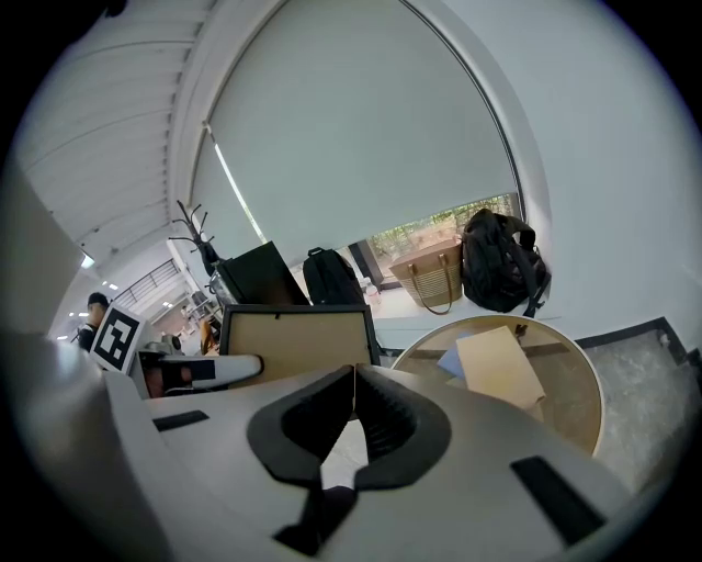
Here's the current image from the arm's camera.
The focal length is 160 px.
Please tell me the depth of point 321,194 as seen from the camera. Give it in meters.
Point 321,194 sits about 0.948 m away.
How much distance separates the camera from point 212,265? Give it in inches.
41.1 in from the camera.
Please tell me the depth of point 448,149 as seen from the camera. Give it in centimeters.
About 54.4 cm.
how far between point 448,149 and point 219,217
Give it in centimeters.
It's about 227.1 cm.
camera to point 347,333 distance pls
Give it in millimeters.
Its depth is about 217 mm.
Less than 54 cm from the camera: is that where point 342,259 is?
no
